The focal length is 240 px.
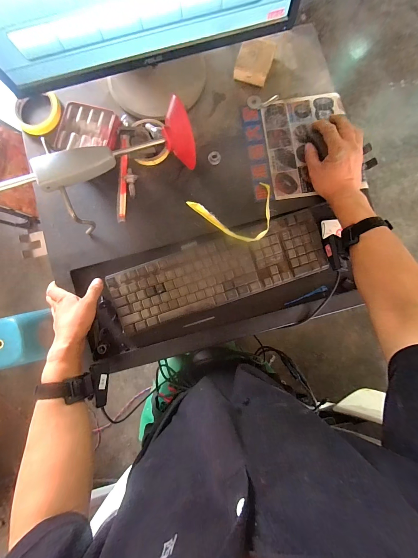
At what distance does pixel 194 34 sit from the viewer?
39.0 centimetres

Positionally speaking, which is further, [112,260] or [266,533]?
[112,260]

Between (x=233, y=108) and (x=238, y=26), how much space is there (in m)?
0.115

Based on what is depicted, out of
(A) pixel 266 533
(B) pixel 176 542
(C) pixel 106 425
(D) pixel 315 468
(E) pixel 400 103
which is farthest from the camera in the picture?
(E) pixel 400 103

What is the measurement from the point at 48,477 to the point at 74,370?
5.20 inches

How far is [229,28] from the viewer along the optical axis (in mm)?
394

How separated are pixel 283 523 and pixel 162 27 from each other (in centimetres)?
62.1

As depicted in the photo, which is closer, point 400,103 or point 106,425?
point 106,425

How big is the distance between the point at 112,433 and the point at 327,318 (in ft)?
4.646

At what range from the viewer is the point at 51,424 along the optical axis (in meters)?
0.324

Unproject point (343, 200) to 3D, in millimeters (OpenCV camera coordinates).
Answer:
(234, -136, 410)

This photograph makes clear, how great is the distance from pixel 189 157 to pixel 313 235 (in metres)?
0.273

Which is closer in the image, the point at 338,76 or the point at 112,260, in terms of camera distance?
the point at 112,260

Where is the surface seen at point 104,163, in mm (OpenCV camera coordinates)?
(-175, -192, 395)

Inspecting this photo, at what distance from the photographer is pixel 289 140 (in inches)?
18.76

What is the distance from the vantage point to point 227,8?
0.370 metres

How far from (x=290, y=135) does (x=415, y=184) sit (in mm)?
1416

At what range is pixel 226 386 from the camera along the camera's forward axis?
45.3 cm

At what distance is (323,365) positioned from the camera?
1.385m

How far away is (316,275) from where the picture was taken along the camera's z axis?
49.0 centimetres

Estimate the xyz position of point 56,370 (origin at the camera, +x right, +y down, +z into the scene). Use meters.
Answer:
(-0.228, 0.137, 0.353)

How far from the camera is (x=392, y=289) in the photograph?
328 millimetres

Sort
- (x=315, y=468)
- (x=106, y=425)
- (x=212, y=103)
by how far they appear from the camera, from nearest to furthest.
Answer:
(x=315, y=468) → (x=212, y=103) → (x=106, y=425)
